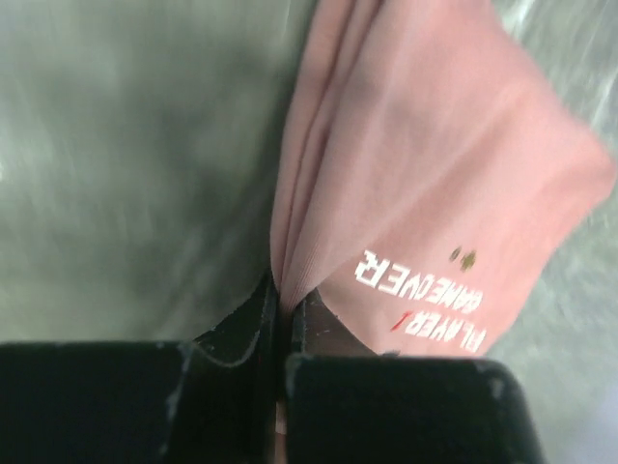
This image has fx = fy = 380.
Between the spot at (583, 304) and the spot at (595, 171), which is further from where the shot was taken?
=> spot at (583, 304)
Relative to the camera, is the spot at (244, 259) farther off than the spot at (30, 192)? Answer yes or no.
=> yes
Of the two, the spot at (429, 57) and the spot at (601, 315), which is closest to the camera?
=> spot at (429, 57)
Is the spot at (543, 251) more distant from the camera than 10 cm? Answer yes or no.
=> yes
